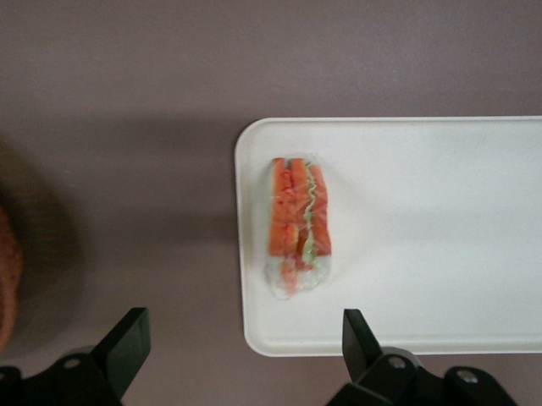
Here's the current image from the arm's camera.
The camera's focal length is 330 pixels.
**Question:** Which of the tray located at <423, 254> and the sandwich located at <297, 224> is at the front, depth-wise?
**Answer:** the sandwich

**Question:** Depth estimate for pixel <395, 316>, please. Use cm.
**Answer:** about 37.3 centimeters

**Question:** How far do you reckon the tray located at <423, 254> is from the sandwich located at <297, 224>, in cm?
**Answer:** about 17.6 centimeters

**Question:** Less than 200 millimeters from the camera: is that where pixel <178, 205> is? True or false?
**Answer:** false

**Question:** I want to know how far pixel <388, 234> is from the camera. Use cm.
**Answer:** about 33.8 centimeters

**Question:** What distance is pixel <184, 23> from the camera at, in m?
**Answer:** about 0.273 meters

